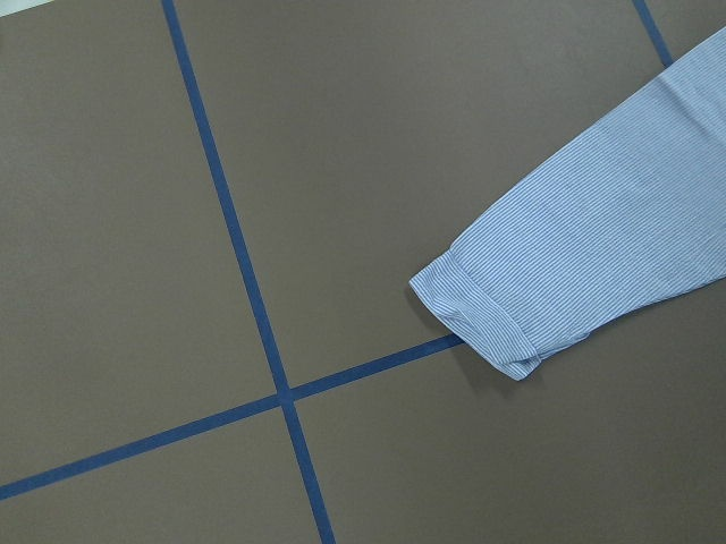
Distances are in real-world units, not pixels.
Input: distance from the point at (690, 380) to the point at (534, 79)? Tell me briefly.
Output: Looks like 27.7 cm.
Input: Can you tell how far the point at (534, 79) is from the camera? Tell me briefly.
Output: About 45.5 cm.
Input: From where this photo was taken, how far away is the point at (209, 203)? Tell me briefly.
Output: 43.5 cm or so.
